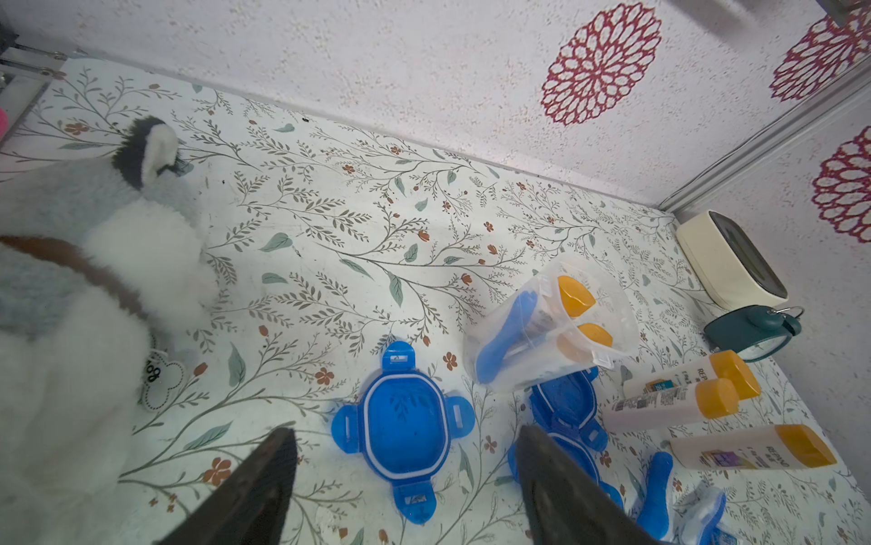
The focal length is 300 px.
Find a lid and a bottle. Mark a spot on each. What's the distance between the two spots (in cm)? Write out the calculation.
Lid: at (730, 368), depth ≈ 30.3 cm
Bottle: at (772, 447), depth ≈ 30.2 cm
Gap across the image ≈ 8.3 cm
Depth gap = 30.3 - 30.2 = 0.1 cm
Straight-line distance = √(gap across the image² + depth gap²) = √(8.3² + 0.1²) = 8.3 cm
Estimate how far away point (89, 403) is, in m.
0.162
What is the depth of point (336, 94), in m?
0.410
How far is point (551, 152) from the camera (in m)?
0.577
